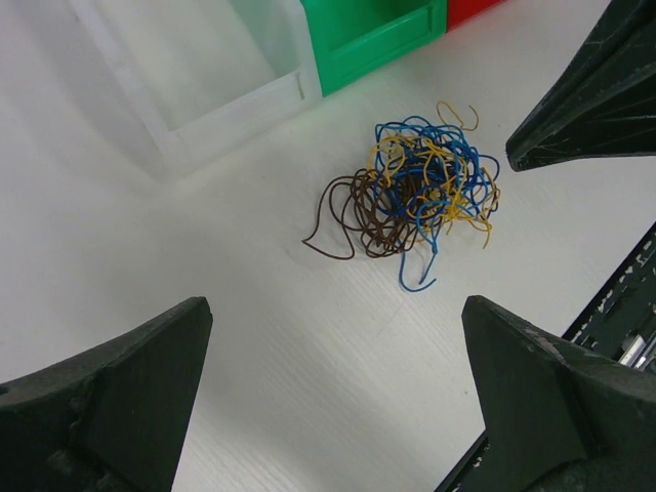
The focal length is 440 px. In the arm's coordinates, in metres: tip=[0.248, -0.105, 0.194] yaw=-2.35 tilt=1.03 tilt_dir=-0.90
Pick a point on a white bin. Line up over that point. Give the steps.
White bin: at (211, 62)
Where the gripper would land: (287, 306)
Gap right in the image: about -0.062 m
Gap up in the image: about 0.186 m
Image right, in the arm's axes = (cos(yaw), sin(yaw)) = (cos(-2.35), sin(-2.35)) = (-0.703, -0.711)
Image up, in the arm's axes = (-sin(yaw), cos(yaw)) = (0.711, -0.703)
Move = gap right * image right + gap up * image up = -0.062 * (-0.703, -0.711) + 0.186 * (0.711, -0.703) = (0.176, -0.087) m
Goal = tip + move = (0.248, -0.105) + (0.176, -0.087) = (0.424, -0.192) m
Length of the move = sqrt(0.176^2 + (-0.087)^2) = 0.196 m
Lined up to begin with (within 0.02 m)? 0.196 >= 0.02, so no
